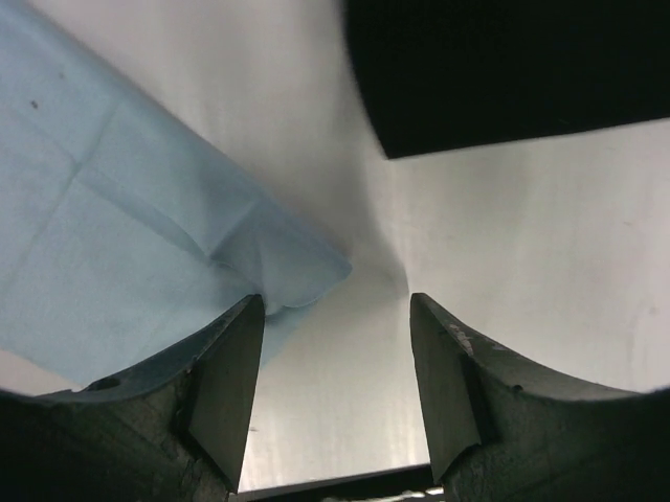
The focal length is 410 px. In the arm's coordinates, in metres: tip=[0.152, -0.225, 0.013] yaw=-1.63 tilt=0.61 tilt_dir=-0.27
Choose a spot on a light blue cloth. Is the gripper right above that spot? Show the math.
Light blue cloth: at (126, 241)
Going straight down, the gripper lands at: (333, 298)
Offset right in the picture: about -0.071 m
Offset up in the picture: about 0.026 m
Picture right, in the arm's axes = (cos(yaw), sin(yaw)) = (cos(-1.63), sin(-1.63)) = (-0.059, -0.998)
Picture up, in the arm's axes = (-sin(yaw), cos(yaw)) = (0.998, -0.059)
Move = offset right * picture right + offset up * picture up = -0.071 * (-0.059, -0.998) + 0.026 * (0.998, -0.059) = (0.030, 0.069) m
New position = tip + move = (0.152, -0.225) + (0.030, 0.069) = (0.182, -0.156) m
Length of the move = sqrt(0.030^2 + 0.069^2) = 0.075 m
Lined up (within 0.02 m)? 0.075 >= 0.02, so no
